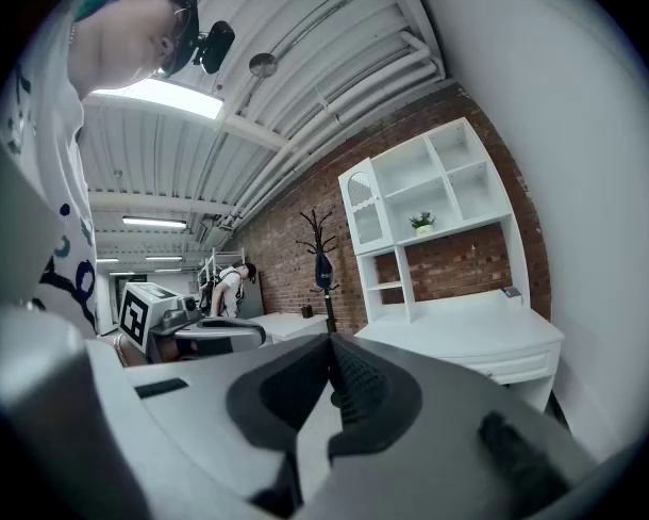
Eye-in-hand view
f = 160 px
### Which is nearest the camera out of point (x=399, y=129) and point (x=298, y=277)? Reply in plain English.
Point (x=399, y=129) and point (x=298, y=277) differ in depth, and the closer of them is point (x=399, y=129).

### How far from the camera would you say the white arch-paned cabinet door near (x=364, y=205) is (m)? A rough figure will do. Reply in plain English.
From where the picture was taken, the white arch-paned cabinet door near (x=364, y=205) is about 1.1 m away.

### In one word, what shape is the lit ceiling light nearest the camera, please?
Rectangular

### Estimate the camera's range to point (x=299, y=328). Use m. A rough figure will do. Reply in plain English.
The z-distance from the camera to point (x=299, y=328) is 1.4 m.

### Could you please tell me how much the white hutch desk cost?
The photo can't show how much the desk cost.

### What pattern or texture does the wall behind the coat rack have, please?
Reddish-brown exposed brickwork

